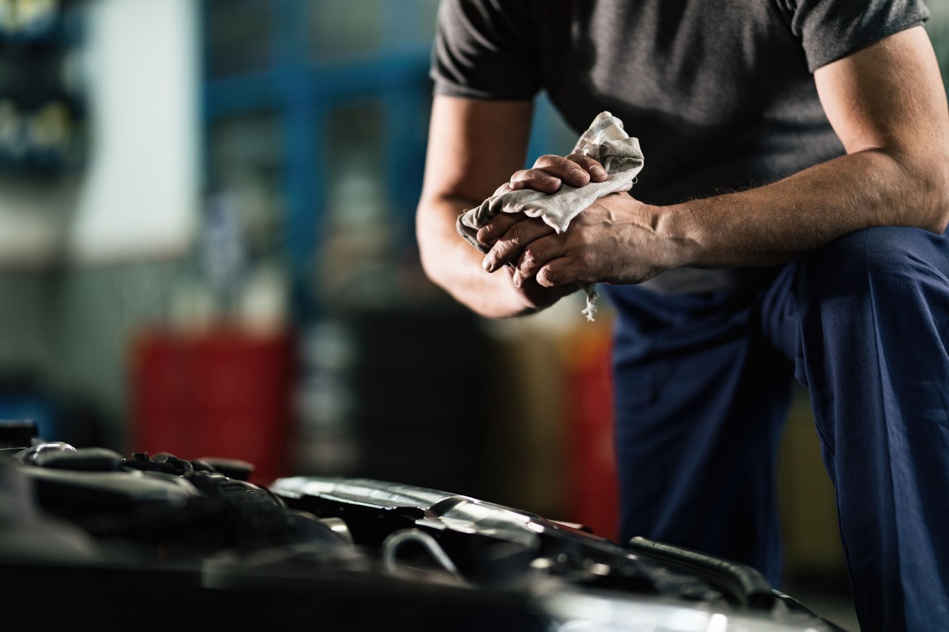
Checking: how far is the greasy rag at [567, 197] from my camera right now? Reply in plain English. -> Roughly 1.48 m.
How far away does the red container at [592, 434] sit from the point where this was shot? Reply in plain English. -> 3.86 m.
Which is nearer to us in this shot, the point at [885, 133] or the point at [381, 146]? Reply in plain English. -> The point at [885, 133] is closer.
